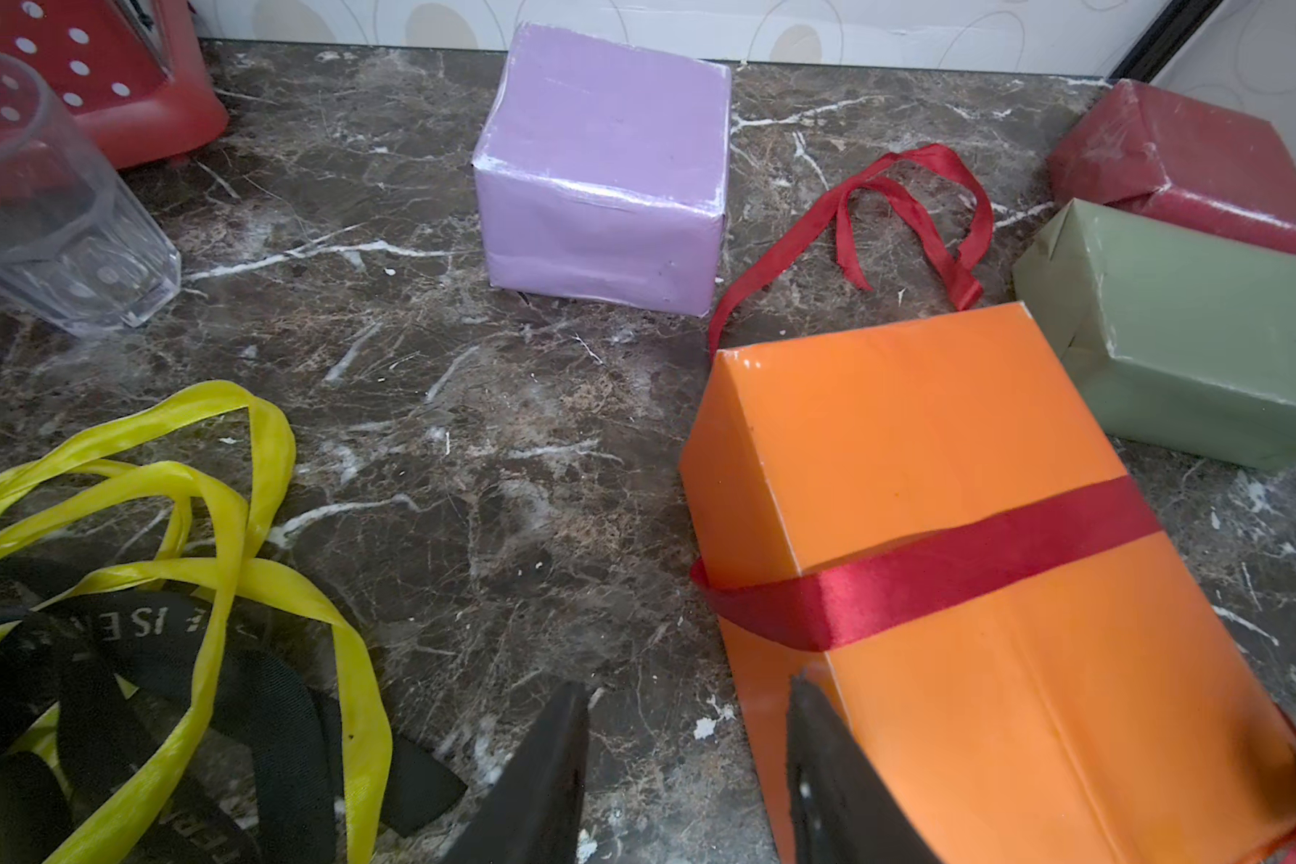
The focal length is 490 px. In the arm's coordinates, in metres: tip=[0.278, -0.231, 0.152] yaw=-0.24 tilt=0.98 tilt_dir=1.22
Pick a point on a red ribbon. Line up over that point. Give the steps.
Red ribbon: at (815, 611)
Going straight down, the gripper lands at: (632, 716)
Error right in the picture ≈ 0.043 m
Error up in the picture ≈ 0.024 m
Picture right, in the arm's axes = (cos(yaw), sin(yaw)) = (cos(-0.24), sin(-0.24)) = (0.971, -0.238)
Picture up, in the arm's axes = (-sin(yaw), cos(yaw)) = (0.238, 0.971)
Move = error right × picture right + error up × picture up = 0.043 × (0.971, -0.238) + 0.024 × (0.238, 0.971) = (0.047, 0.013) m
New position = tip + move = (0.278, -0.231) + (0.047, 0.013) = (0.325, -0.218) m
Distance to move = √(0.047² + 0.013²) = 0.049 m
Lined up already (within 0.02 m)? 0.049 ≥ 0.02, so no
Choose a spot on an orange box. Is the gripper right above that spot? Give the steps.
Orange box: at (1071, 730)
Going straight down, the gripper lands at: (632, 716)
Error right in the picture ≈ 0.113 m
Error up in the picture ≈ -0.004 m
Picture right, in the arm's axes = (cos(yaw), sin(yaw)) = (cos(-0.24), sin(-0.24)) = (0.971, -0.238)
Picture up, in the arm's axes = (-sin(yaw), cos(yaw)) = (0.238, 0.971)
Move = error right × picture right + error up × picture up = 0.113 × (0.971, -0.238) + (-0.004) × (0.238, 0.971) = (0.109, -0.031) m
New position = tip + move = (0.278, -0.231) + (0.109, -0.031) = (0.387, -0.262) m
Distance to move = √(0.109² + (-0.031)²) = 0.113 m
Lined up (within 0.02 m)? 0.113 ≥ 0.02, so no
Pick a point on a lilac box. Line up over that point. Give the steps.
Lilac box: at (601, 146)
Going straight down, the gripper lands at: (632, 716)
Error right in the picture ≈ -0.035 m
Error up in the picture ≈ 0.248 m
Picture right, in the arm's axes = (cos(yaw), sin(yaw)) = (cos(-0.24), sin(-0.24)) = (0.971, -0.238)
Picture up, in the arm's axes = (-sin(yaw), cos(yaw)) = (0.238, 0.971)
Move = error right × picture right + error up × picture up = -0.035 × (0.971, -0.238) + 0.248 × (0.238, 0.971) = (0.025, 0.249) m
New position = tip + move = (0.278, -0.231) + (0.025, 0.249) = (0.303, 0.018) m
Distance to move = √(0.025² + 0.249²) = 0.250 m
Lined up already (within 0.02 m)? 0.250 ≥ 0.02, so no
